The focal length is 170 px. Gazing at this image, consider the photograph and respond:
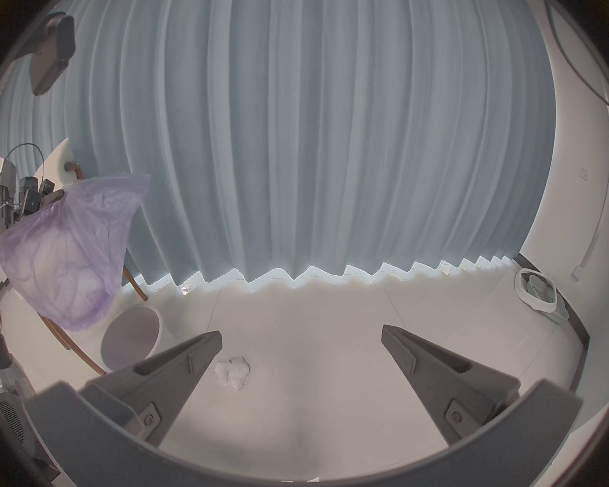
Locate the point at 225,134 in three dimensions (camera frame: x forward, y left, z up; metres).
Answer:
(0.438, 0.233, 0.322)

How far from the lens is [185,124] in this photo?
0.42m

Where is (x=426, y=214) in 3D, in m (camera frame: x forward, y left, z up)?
(0.646, -0.517, 0.124)

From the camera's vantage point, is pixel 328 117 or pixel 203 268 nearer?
pixel 328 117

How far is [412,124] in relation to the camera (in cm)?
45.6

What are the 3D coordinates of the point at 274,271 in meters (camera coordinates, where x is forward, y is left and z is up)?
(0.860, 0.149, -0.139)

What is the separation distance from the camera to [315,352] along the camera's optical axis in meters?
0.52

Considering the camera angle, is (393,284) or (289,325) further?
(393,284)

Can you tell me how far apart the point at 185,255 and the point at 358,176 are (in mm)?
796

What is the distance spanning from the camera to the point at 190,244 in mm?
615

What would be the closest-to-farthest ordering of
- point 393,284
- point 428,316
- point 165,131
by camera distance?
point 165,131 → point 428,316 → point 393,284

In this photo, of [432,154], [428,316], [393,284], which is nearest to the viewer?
[432,154]

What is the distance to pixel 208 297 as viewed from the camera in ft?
2.32

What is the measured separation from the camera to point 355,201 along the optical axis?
594 millimetres

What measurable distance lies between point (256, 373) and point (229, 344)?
151mm

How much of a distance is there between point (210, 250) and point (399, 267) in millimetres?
871

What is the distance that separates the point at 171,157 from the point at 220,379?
69.1cm

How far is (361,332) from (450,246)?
647 mm

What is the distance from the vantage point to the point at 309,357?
1.643 feet

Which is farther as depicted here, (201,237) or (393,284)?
(393,284)

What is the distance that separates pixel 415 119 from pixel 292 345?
0.87m

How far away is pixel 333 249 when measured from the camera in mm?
748

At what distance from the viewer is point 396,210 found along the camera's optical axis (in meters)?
0.63
